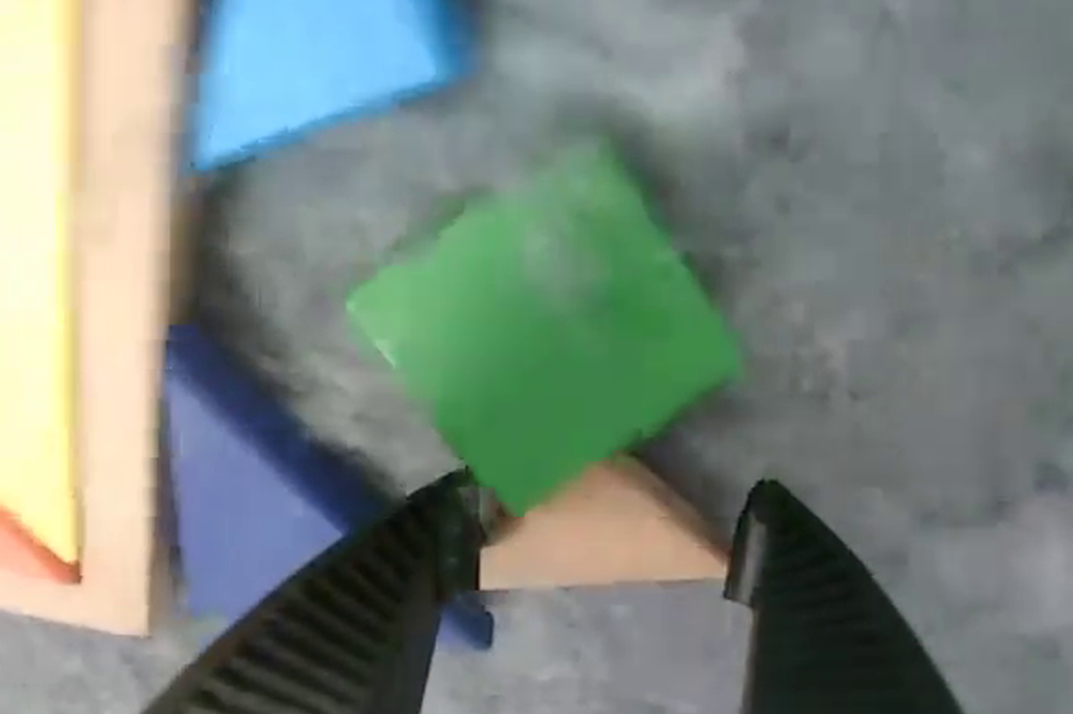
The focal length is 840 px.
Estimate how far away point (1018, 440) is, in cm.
11.5
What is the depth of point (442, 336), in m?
0.100
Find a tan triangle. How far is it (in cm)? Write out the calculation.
Pixel: (599, 550)
Opposite edges: (500, 526), (701, 517)
Apparent span = √((701 - 500)² + (526 - 517)²) = 201 px
Physical span ≈ 2.8 cm
Distance = focal length × physical span / apparent span = 840 × 2.8 / 201 = 11.7 cm
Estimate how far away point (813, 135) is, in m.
0.096
